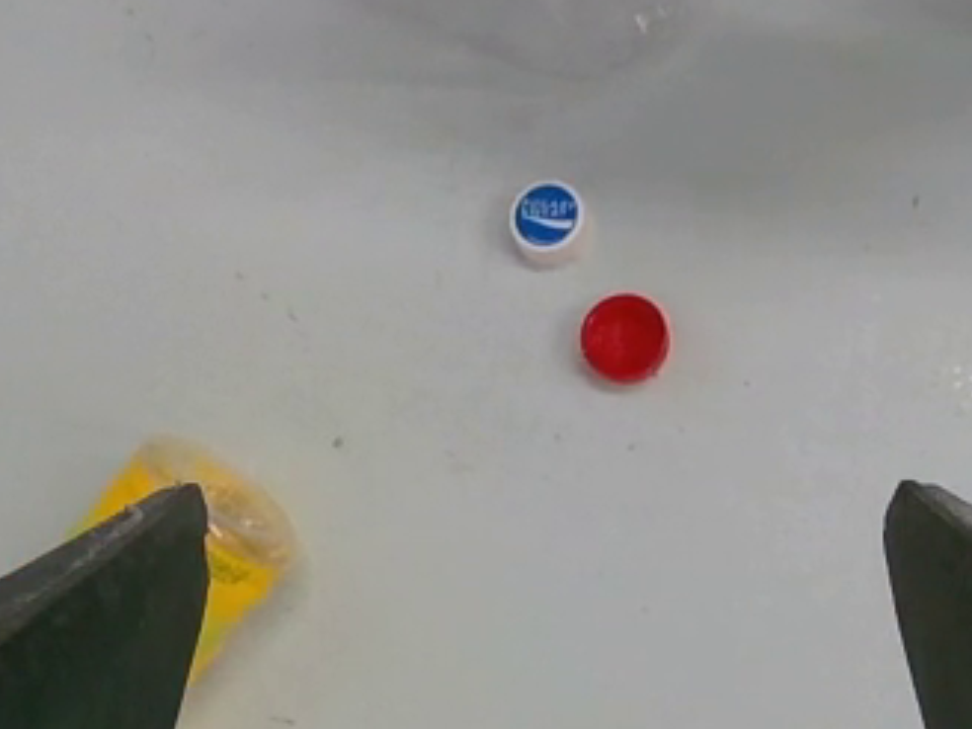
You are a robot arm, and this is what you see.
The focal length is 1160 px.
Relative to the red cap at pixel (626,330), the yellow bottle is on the left in the image.
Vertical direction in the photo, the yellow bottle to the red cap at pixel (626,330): up.
